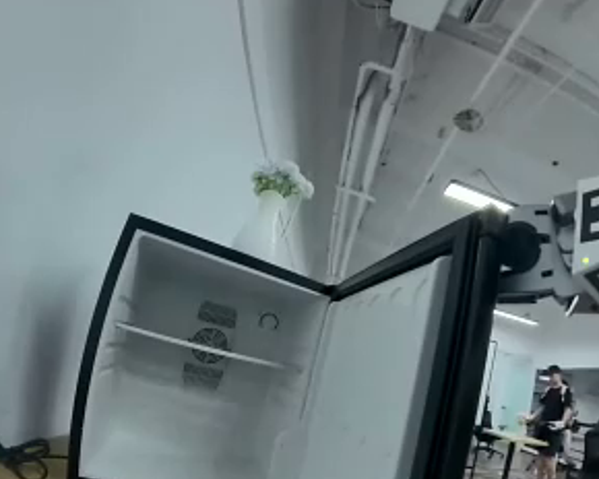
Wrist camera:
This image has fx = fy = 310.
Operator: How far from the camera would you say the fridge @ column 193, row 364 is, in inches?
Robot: about 24.5 inches
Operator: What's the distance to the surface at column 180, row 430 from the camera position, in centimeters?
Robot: about 55.0 centimeters
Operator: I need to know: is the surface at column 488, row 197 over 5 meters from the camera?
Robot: no
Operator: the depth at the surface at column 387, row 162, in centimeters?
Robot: about 402.2 centimeters
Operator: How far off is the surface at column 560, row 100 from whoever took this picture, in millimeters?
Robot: about 2142 millimeters
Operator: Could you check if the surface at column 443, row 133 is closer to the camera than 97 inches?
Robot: no
